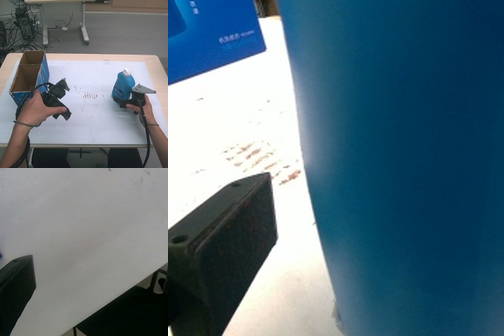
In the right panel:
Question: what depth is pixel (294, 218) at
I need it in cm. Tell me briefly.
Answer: Pixel (294, 218) has a depth from the camera of 16.6 cm.

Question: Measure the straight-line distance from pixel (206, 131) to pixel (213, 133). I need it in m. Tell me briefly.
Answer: The segment joining pixel (206, 131) and pixel (213, 133) has a length of 0.011 m.

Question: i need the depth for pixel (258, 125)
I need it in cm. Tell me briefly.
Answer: In camera coordinates, pixel (258, 125) has a depth of 25.9 cm.

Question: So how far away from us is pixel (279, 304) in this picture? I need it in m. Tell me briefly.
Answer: In this image, the depth of pixel (279, 304) is roughly 0.129 m.

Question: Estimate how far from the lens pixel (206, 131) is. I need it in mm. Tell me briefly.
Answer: In this image, the depth of pixel (206, 131) is roughly 266 mm.

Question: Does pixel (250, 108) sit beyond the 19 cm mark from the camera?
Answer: Yes.

